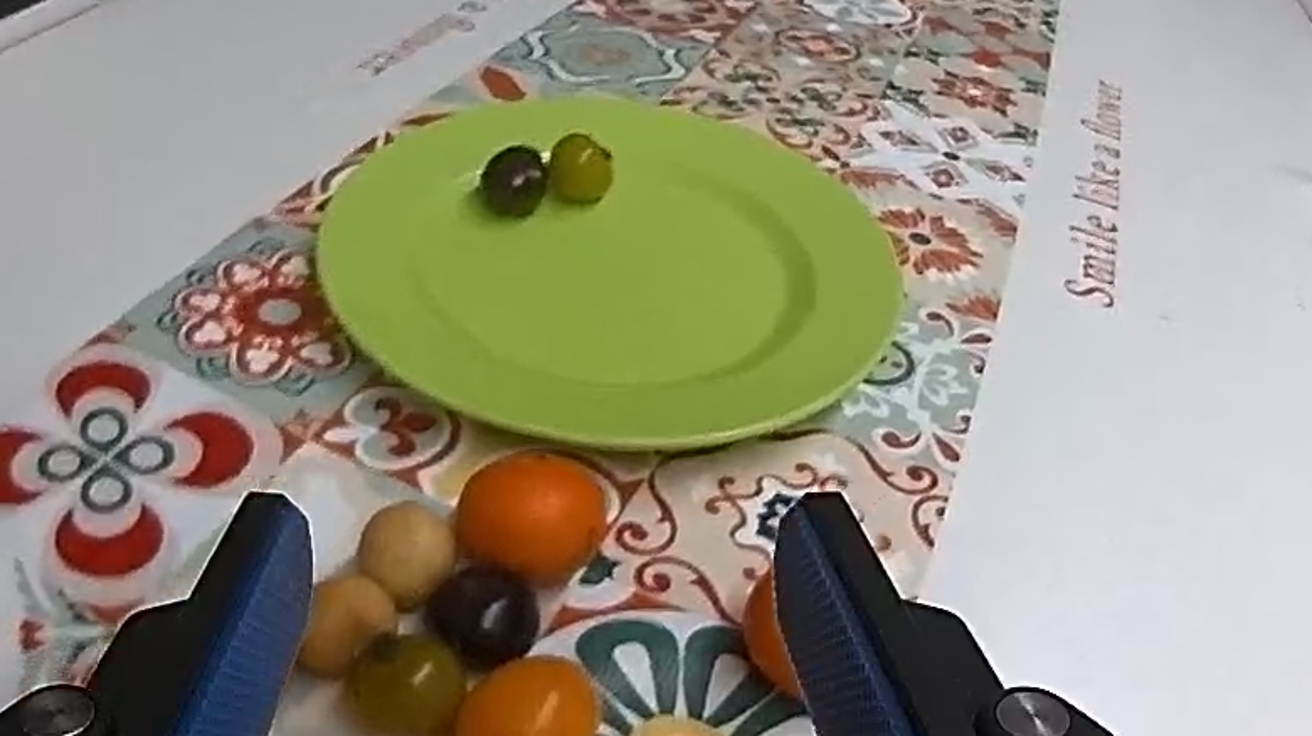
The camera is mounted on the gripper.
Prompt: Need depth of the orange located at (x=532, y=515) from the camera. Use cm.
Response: about 26.6 cm

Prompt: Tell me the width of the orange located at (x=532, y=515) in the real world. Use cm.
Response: about 3.9 cm

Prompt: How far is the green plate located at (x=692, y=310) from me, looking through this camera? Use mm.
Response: about 383 mm

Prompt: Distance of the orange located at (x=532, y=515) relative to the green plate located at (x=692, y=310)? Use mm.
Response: about 139 mm

